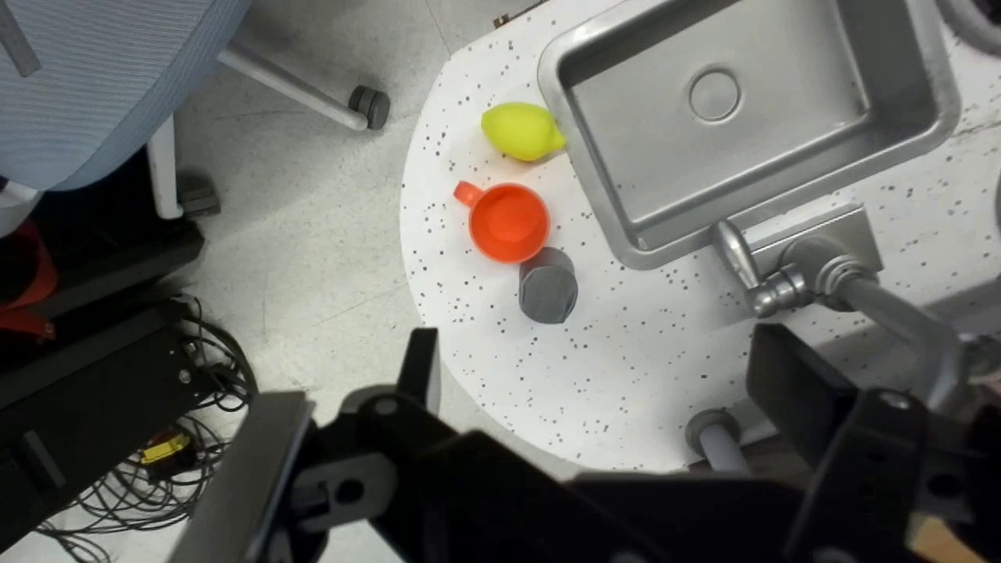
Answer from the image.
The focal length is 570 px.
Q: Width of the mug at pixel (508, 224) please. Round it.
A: 6 centimetres
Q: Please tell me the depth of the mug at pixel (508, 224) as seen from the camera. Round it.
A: 43 centimetres
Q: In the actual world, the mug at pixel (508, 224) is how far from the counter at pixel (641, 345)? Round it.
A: 15 centimetres
